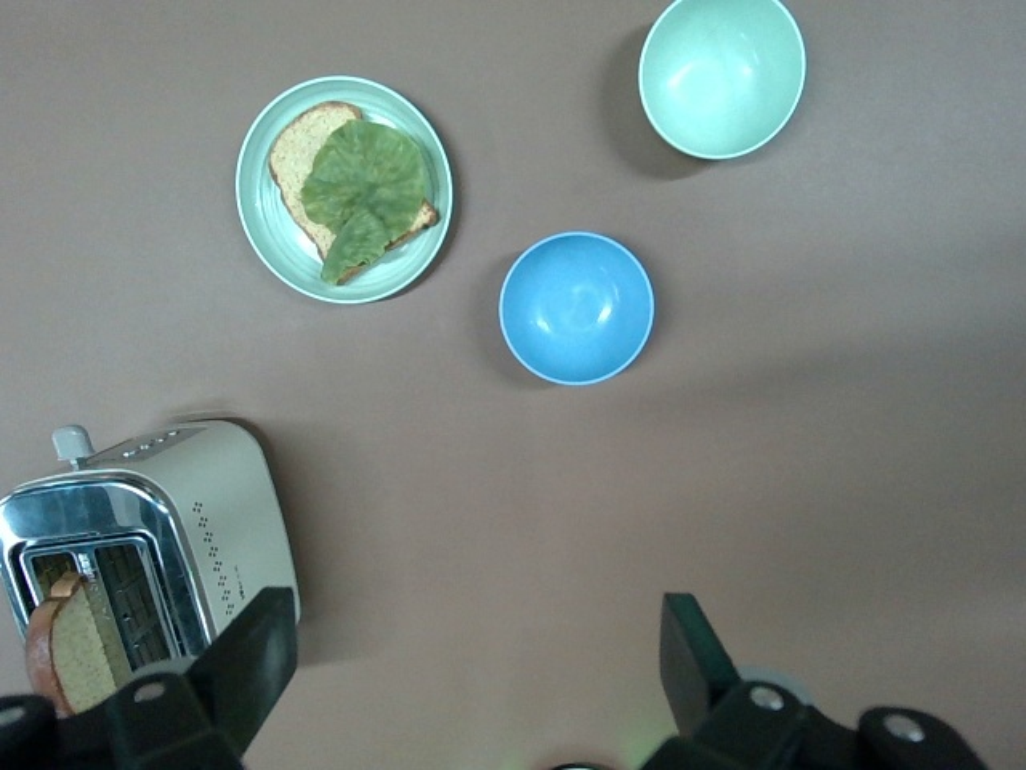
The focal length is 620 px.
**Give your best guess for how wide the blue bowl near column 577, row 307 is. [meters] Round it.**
The true width of the blue bowl near column 577, row 307 is 0.14 m.

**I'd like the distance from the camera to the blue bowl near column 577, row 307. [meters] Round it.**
The camera is separated from the blue bowl near column 577, row 307 by 0.59 m.

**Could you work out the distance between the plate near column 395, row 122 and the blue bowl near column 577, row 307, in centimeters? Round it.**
The blue bowl near column 577, row 307 lies at a distance from the plate near column 395, row 122 of about 24 cm.

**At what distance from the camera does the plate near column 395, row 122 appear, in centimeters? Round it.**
The plate near column 395, row 122 has a depth from the camera of 56 cm.

